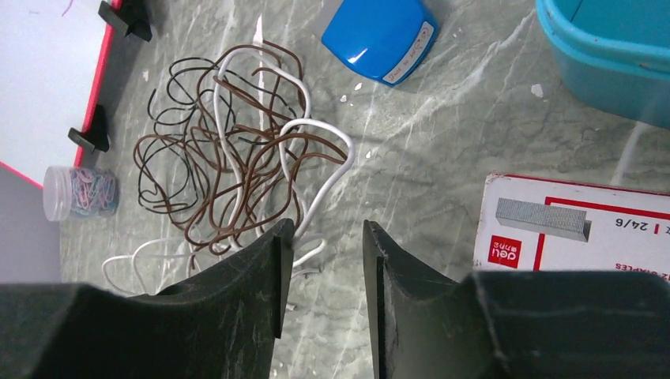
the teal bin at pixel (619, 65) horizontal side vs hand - Right
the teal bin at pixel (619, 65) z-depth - 7.3 cm
